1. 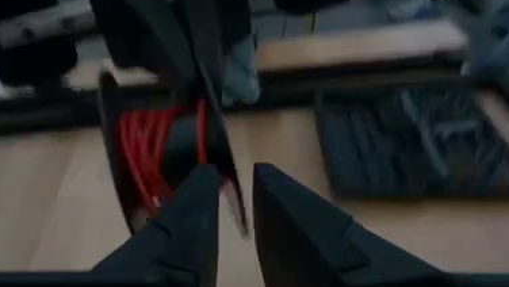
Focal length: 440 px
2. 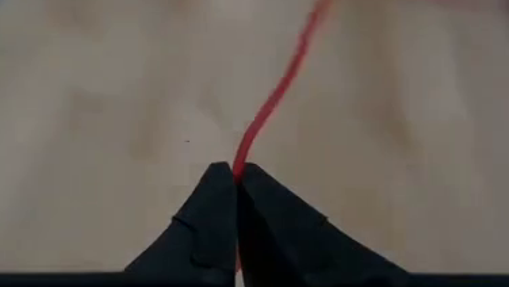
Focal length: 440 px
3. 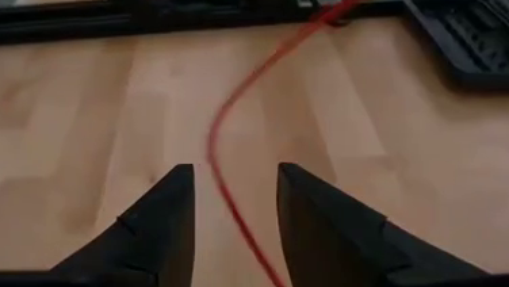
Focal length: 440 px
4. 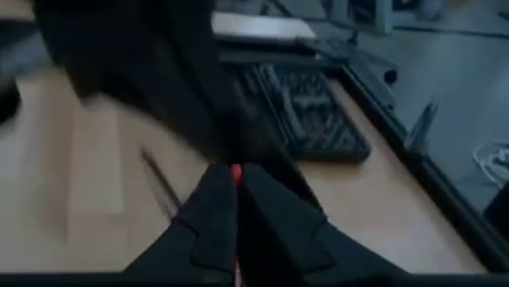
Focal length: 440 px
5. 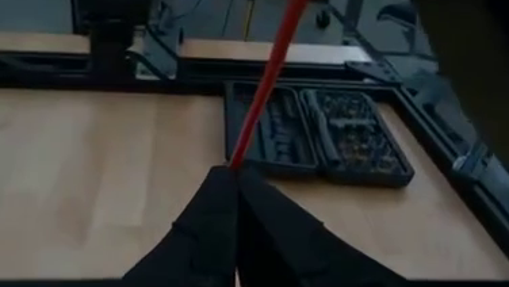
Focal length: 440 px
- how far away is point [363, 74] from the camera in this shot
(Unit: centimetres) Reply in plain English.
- 61.2 cm or so.
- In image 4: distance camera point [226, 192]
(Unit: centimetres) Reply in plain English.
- Looks like 8.7 cm.
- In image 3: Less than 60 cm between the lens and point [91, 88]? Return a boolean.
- True
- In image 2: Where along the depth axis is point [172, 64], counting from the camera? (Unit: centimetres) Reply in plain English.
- Roughly 34.9 cm from the viewpoint.
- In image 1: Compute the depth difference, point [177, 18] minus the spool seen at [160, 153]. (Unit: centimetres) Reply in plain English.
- Around 2.5 cm deeper.
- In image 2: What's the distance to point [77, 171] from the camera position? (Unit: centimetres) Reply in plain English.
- 28.8 cm or so.
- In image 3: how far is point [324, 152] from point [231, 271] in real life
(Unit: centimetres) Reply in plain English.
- It comes to 12.6 cm.
